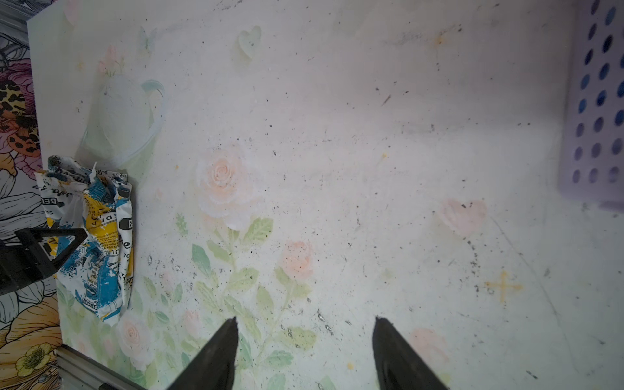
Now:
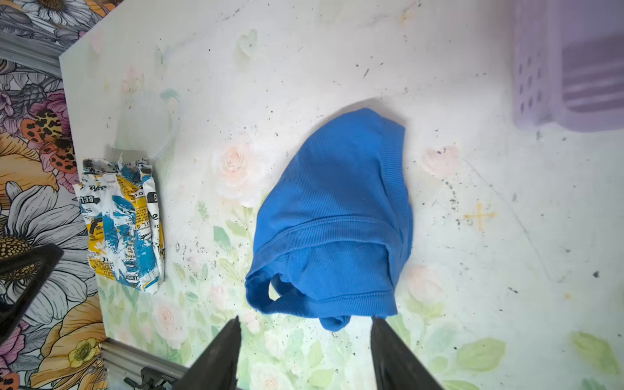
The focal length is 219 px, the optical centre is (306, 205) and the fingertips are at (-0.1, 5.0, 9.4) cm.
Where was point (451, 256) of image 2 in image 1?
[464, 325]
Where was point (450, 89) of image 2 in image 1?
[485, 135]
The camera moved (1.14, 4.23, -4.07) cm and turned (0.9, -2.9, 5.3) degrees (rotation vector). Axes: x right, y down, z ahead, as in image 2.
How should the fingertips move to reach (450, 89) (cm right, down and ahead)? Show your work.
Same point in image 1: (485, 135)
Lens distortion: small
With the camera's turn undone = (485, 135) rotated by (-0.9, 2.9, -5.3) degrees = (496, 118)
Shift in x = 496 - 450 = 46 px
Pixels from centre = 496 - 306 = 190 px
Depth = (focal length * move right - pixels from centre * move ahead) / shift = (219 * 1.14 - 190 * (-4.07)) / 46 = (249.66 - (-773.3)) / 46 = 1022.96 / 46 = 22.2 cm
Right of the camera ~ 14.6 cm
Down from the camera ~ -11.1 cm
From the fingertips = (right, down, depth) - fingertips = (14.6, -11.1, 22.2) - (-0.1, 5.0, 9.4) = (14.7, -16.1, 12.8) cm
Between the fingers? no
